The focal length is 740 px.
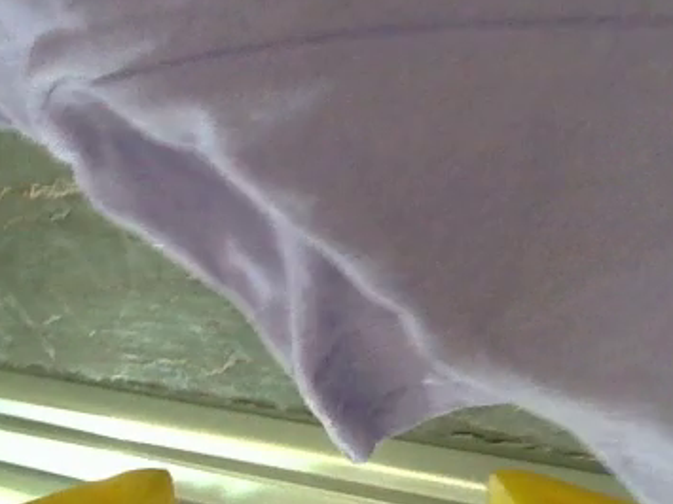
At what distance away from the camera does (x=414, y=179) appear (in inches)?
5.54

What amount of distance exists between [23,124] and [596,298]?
4.86 inches

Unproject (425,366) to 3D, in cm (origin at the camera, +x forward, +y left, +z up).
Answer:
(16.7, -2.0, -2.6)

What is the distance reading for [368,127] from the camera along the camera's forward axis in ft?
0.447

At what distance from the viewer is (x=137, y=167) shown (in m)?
0.153

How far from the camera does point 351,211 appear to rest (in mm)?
144

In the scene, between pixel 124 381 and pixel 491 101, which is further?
pixel 124 381

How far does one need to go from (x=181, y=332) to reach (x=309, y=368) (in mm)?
42

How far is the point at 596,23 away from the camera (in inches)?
4.46

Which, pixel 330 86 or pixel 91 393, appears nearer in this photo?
pixel 330 86

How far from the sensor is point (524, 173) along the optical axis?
0.438ft

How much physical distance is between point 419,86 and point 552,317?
5.5cm

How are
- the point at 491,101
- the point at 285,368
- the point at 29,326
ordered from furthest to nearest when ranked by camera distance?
1. the point at 29,326
2. the point at 285,368
3. the point at 491,101

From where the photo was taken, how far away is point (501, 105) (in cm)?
12.6

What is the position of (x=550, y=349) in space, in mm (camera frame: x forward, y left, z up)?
(152, -44, -20)

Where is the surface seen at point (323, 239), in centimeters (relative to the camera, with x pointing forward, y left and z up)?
(14.7, 0.3, 0.3)

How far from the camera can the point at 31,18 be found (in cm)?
13.9

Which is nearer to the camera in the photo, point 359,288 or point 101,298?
point 359,288

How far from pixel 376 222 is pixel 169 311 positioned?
66mm

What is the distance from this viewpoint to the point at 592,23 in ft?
0.372

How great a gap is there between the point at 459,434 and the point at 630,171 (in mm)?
86

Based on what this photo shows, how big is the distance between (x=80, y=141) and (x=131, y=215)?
0.018 meters

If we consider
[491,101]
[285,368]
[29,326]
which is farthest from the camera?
[29,326]
